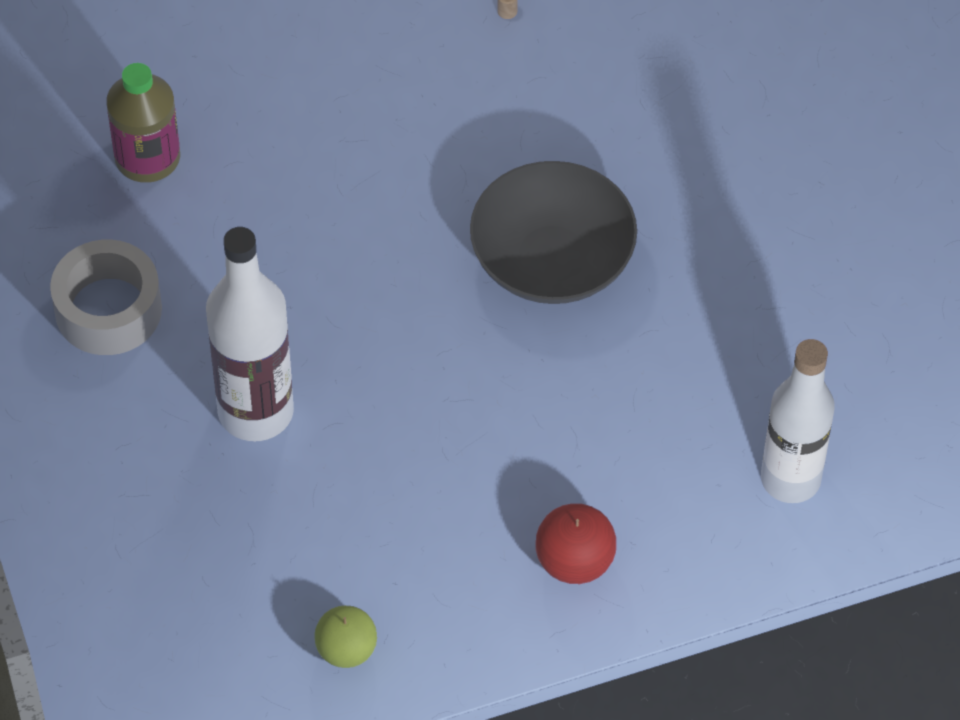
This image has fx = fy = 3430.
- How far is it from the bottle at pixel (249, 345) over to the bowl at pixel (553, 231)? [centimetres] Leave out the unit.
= 42
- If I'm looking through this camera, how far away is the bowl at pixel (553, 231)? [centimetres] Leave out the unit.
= 352
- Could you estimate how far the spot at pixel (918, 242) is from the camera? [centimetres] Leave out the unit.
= 352
